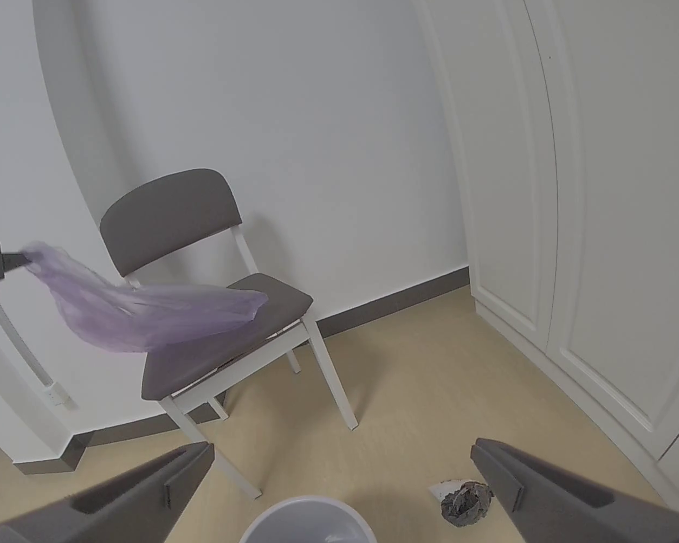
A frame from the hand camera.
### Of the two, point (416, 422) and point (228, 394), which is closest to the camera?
point (416, 422)

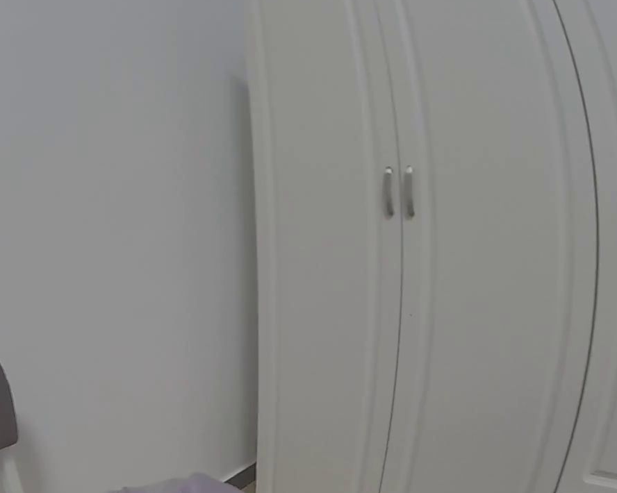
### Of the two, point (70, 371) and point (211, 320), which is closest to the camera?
point (70, 371)

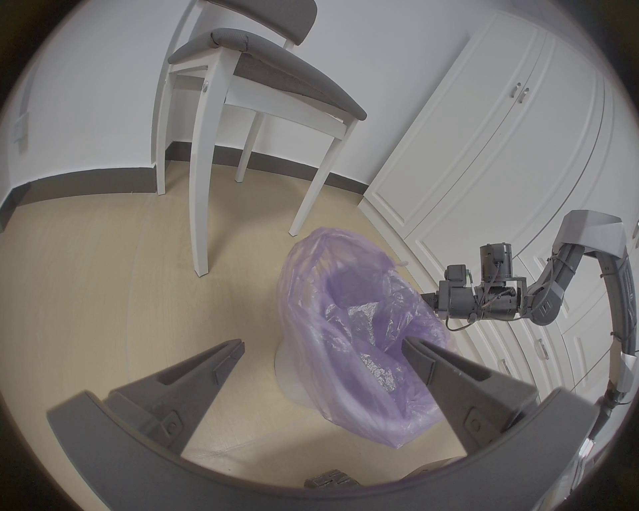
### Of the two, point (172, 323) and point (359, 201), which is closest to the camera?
point (172, 323)

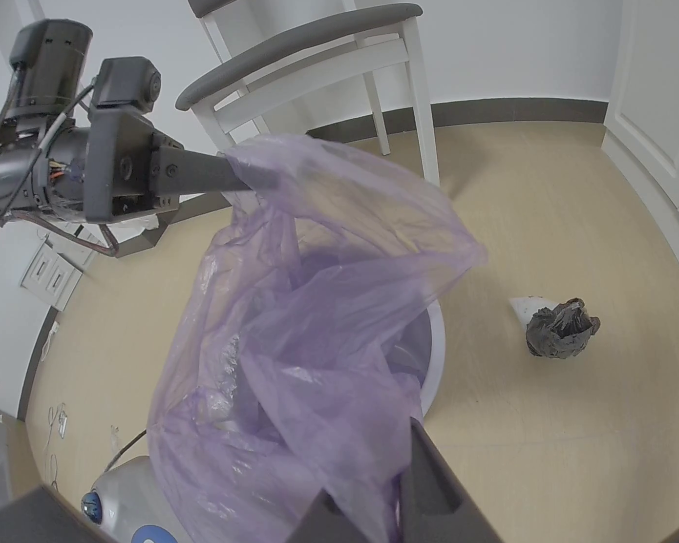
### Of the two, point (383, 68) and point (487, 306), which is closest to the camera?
point (487, 306)

